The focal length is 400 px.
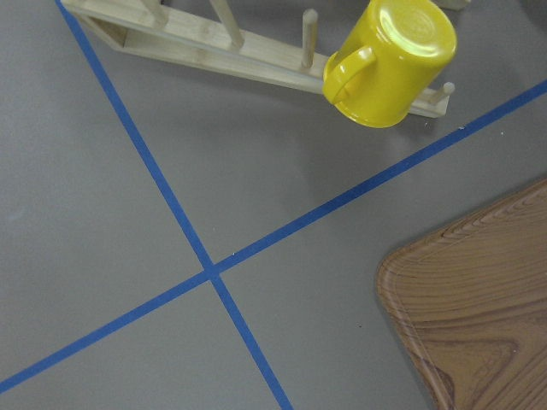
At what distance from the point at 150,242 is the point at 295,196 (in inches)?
5.67

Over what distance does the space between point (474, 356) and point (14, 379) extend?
434 mm

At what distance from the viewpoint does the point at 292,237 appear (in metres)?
0.368

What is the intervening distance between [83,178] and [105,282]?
0.334ft

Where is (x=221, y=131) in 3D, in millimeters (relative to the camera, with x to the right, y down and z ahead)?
(-49, -70, 372)

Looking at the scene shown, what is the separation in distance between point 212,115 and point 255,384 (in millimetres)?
256

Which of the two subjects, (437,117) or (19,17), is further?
(19,17)

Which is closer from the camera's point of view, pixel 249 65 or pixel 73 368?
pixel 249 65

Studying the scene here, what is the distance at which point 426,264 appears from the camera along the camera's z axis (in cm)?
34.7

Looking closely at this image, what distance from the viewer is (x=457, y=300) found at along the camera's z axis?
0.345 metres

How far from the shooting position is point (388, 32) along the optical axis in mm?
249

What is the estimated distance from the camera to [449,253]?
1.133 feet

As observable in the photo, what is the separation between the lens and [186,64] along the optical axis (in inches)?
14.47

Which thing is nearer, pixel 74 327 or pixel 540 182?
pixel 540 182

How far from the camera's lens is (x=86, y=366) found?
0.383 metres

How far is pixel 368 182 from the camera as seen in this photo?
36.4 centimetres

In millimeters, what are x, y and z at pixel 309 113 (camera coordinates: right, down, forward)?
(34, -87, 367)

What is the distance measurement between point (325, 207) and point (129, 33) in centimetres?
24.1

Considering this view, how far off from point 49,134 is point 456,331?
418 mm

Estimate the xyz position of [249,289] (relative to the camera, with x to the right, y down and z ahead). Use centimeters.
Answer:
(-2.3, 7.8, 37.1)

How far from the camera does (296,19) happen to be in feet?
1.201
